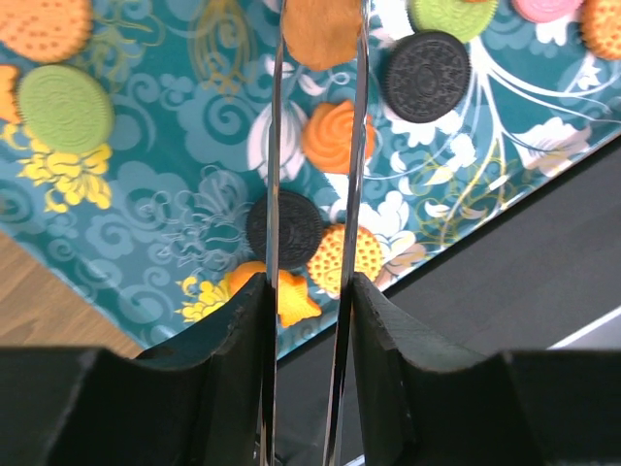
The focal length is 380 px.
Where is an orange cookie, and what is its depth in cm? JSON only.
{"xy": [326, 135], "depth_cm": 20.7}
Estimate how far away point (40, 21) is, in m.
0.177
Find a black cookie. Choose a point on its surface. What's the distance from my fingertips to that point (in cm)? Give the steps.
Where the fingertips would meet: at (309, 281), depth ≈ 14.9 cm
Black cookie: at (428, 65), depth ≈ 19.3 cm
Forward = object depth - fingertip depth = 19.3 - 14.9 = 4.4 cm
Right of the fingertips ≈ 6.1 cm
Down from the fingertips ≈ -10.5 cm
Distance = sqrt(forward^2 + right^2 + down^2) = sqrt(4.4^2 + 6.1^2 + (-10.5)^2) = 12.9 cm
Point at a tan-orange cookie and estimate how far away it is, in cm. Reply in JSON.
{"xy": [46, 31], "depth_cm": 17.8}
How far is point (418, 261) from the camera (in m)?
0.245
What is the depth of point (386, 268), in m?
0.253
